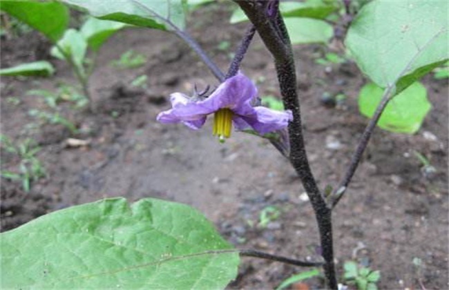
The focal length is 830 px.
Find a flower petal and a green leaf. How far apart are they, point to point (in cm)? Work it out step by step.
Flower petal: pixel (231, 93), depth ~ 29.0 cm
Green leaf: pixel (396, 108), depth ~ 45.1 cm
Offset across the image ~ 9.1 cm
Depth offset = 45.1 - 29.0 = 16.1 cm
Distance = sqrt(offset across the image**2 + depth offset**2) = sqrt(9.1**2 + 16.1**2) = 18.5 cm
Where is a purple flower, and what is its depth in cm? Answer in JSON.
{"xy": [226, 109], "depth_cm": 30.0}
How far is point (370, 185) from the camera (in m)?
0.464
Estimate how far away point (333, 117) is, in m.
0.532
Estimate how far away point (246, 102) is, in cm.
29.3
